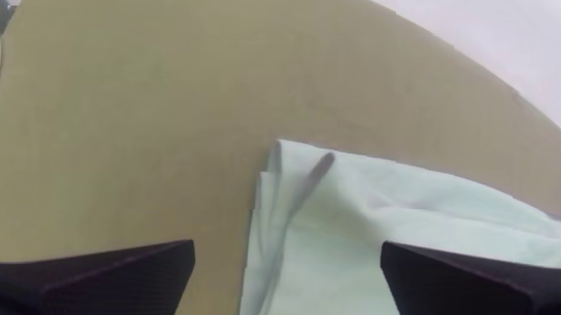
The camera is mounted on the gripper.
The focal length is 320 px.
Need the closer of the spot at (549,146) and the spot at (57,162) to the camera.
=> spot at (57,162)
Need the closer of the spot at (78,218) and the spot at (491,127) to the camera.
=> spot at (78,218)
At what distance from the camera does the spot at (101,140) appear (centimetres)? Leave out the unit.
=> 19.5
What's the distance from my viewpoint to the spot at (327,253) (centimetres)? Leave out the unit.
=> 22.2
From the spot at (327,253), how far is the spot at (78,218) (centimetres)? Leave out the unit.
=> 18.1
